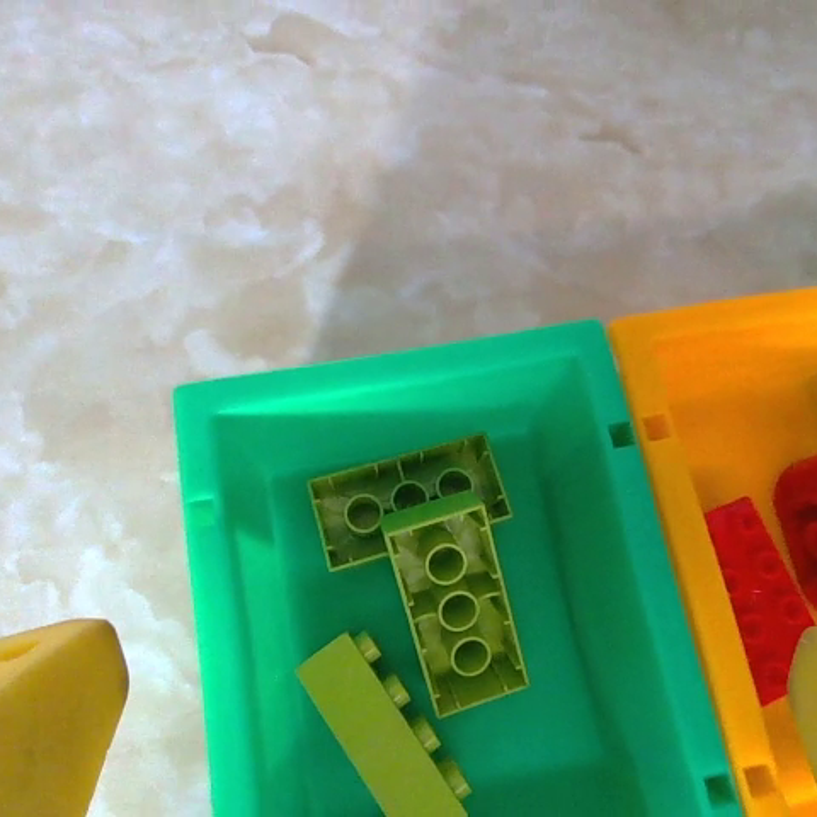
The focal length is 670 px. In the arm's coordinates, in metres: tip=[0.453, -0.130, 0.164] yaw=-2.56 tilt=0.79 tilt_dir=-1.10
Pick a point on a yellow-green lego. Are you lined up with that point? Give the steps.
Yellow-green lego: at (388, 748)
Where the gripper would land if it went straight down: (405, 650)
Gap right in the picture ≈ -0.006 m
Gap up in the picture ≈ -0.027 m
Picture right, in the arm's axes = (cos(yaw), sin(yaw)) = (cos(-2.56), sin(-2.56)) = (-0.836, -0.549)
Picture up, in the arm's axes = (-sin(yaw), cos(yaw)) = (0.549, -0.836)
Move = gap right × picture right + gap up × picture up = -0.006 × (-0.836, -0.549) + (-0.027) × (0.549, -0.836) = (-0.010, 0.026) m
New position = tip + move = (0.453, -0.130) + (-0.010, 0.026) = (0.443, -0.104) m
Length of the move = √((-0.010)² + 0.026²) = 0.028 m
Lined up (within 0.02 m)? 0.028 ≥ 0.02, so no
